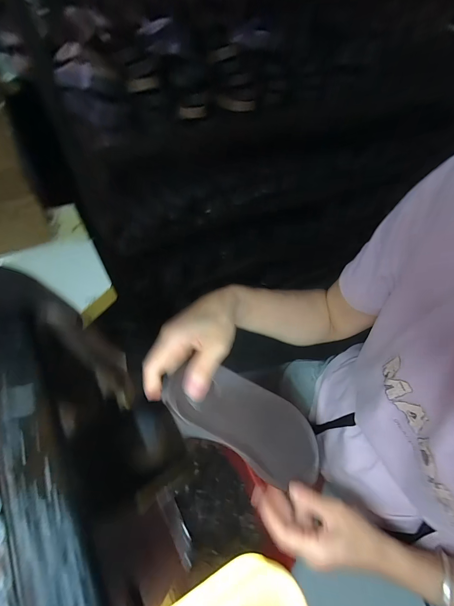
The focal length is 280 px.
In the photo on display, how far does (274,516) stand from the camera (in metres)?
0.299

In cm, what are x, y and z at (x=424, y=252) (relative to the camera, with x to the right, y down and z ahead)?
(17.5, -4.3, 25.1)

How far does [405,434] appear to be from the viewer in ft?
0.970

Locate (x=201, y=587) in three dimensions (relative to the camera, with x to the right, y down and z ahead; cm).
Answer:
(-0.9, 10.3, 9.1)

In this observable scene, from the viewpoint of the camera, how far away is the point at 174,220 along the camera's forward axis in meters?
0.765

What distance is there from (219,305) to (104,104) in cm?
48.7

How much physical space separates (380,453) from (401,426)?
2.74 inches

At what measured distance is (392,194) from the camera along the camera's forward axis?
3.566ft

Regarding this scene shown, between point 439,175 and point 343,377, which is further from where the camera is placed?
point 343,377

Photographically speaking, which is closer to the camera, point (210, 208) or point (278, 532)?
point (278, 532)

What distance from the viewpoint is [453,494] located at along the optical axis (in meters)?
0.225

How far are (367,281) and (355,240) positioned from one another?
3.257 ft

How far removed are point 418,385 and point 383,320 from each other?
0.282ft

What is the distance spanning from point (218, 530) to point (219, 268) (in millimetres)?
814

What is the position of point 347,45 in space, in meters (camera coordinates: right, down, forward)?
(0.285, -0.598, 0.724)

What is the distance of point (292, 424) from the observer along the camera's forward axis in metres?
0.343

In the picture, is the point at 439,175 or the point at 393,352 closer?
the point at 439,175

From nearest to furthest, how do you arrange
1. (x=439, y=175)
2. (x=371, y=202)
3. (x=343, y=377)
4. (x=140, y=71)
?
(x=439, y=175) < (x=343, y=377) < (x=140, y=71) < (x=371, y=202)

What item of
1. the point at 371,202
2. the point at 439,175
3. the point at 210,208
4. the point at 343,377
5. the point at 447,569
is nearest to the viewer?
the point at 439,175

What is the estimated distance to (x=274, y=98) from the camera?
721mm

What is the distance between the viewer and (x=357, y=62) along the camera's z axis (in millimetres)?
749

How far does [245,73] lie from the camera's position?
0.651 meters

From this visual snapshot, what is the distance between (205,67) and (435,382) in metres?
0.716
